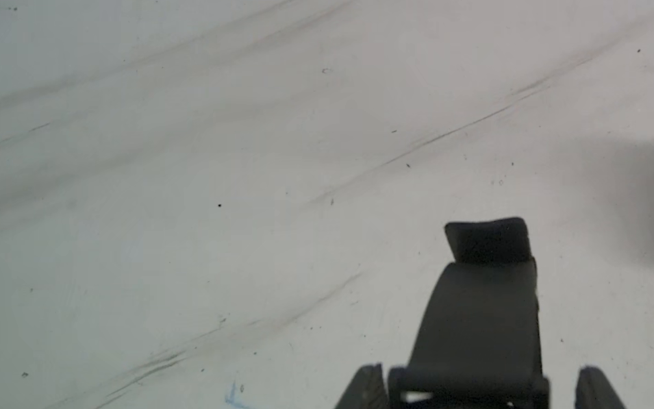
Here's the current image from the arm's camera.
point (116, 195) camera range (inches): 13
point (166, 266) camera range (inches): 12
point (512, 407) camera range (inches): 3
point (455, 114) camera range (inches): 10
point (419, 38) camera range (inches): 11
